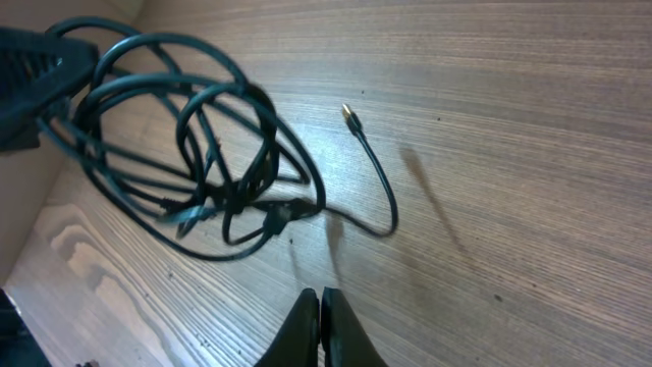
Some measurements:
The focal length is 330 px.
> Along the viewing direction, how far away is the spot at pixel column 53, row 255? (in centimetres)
about 66.3 centimeters
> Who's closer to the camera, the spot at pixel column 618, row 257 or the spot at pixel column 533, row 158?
the spot at pixel column 618, row 257
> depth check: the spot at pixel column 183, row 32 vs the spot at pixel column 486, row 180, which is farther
the spot at pixel column 183, row 32
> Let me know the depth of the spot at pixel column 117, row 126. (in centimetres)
about 68.3 centimeters
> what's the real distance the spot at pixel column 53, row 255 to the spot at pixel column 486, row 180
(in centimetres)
about 79.9 centimeters
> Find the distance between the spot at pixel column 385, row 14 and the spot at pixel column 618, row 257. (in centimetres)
about 36.0 centimeters
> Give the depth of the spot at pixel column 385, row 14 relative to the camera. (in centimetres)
about 42.9 centimeters
